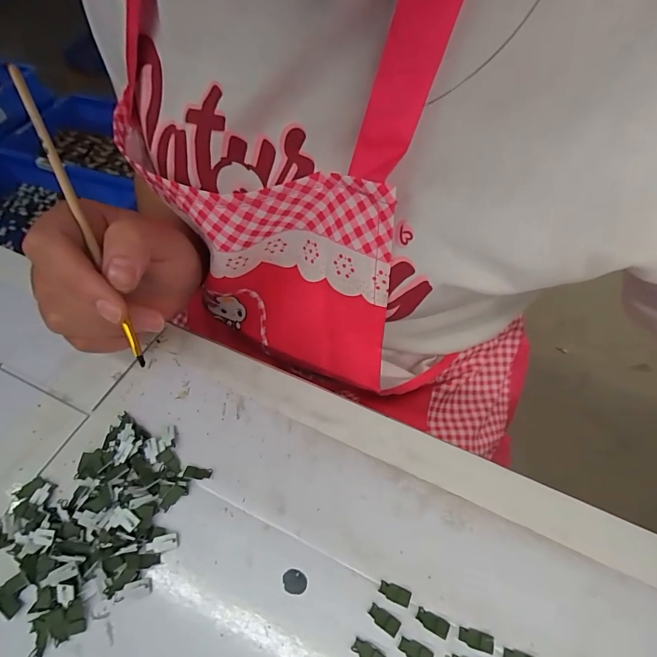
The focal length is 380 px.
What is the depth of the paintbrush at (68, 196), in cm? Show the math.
Edge pixels: (11, 64), (144, 365)
Actual span across the view ≈ 16.3 cm
Span in pixels = √((144 - 11)² + (365 - 64)²) = 329 px
Depth = focal length × actual span / span in pixels = 380 × 16.3 / 329 = 18.8 cm
